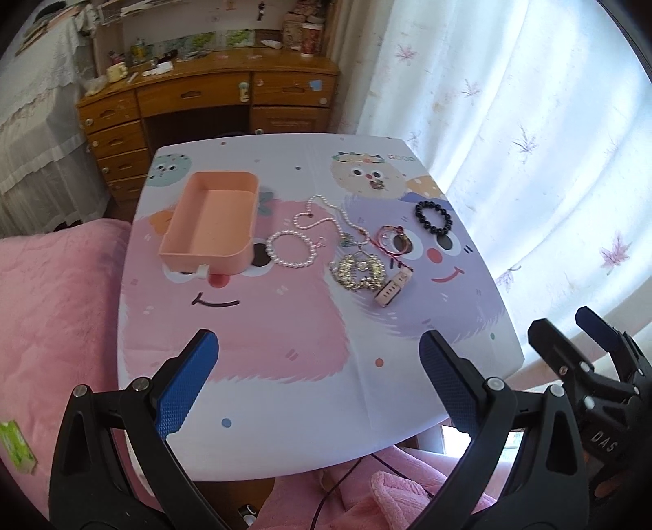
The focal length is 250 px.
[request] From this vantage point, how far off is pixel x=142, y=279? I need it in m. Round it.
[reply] 0.32 metres
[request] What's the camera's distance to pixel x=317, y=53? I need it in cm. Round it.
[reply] 93 centimetres
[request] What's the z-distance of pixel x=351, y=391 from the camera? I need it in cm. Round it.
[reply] 29 centimetres
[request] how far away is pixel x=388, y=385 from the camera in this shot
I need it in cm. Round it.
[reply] 30 centimetres
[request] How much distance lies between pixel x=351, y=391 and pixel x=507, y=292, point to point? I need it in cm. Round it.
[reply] 37 centimetres
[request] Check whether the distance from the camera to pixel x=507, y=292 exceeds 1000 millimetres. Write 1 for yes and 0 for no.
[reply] 0
